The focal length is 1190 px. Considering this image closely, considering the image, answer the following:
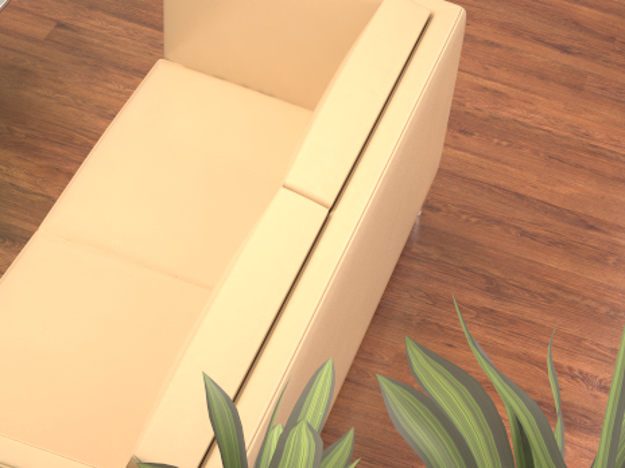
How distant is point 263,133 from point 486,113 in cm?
109

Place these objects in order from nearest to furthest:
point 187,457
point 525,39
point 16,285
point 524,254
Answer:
point 187,457 < point 16,285 < point 524,254 < point 525,39

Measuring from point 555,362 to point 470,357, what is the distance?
0.26m

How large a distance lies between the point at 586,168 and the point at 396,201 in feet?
4.05

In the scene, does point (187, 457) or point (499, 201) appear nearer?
point (187, 457)

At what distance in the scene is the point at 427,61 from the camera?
10.4ft

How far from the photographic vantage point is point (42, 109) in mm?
4132

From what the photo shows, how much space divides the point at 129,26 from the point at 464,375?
142 inches

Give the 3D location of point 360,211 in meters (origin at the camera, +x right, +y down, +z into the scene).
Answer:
(0.11, -0.05, 2.79)

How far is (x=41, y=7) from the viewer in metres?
4.49

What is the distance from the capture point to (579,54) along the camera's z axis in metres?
4.55

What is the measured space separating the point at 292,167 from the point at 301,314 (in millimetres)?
406

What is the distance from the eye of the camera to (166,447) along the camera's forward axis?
228 cm

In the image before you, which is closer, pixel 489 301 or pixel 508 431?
pixel 508 431

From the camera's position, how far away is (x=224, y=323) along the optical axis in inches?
98.1

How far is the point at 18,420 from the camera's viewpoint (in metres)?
2.78

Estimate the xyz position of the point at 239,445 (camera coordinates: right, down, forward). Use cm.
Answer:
(-10, 29, 163)

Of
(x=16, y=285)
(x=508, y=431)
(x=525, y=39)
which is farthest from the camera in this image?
(x=525, y=39)

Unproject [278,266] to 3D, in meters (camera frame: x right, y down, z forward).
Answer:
(-0.07, 0.07, 2.62)

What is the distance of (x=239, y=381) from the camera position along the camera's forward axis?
7.92 feet

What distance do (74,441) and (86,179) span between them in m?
0.84

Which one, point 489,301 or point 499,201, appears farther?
point 499,201

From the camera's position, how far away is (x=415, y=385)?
3.44 meters
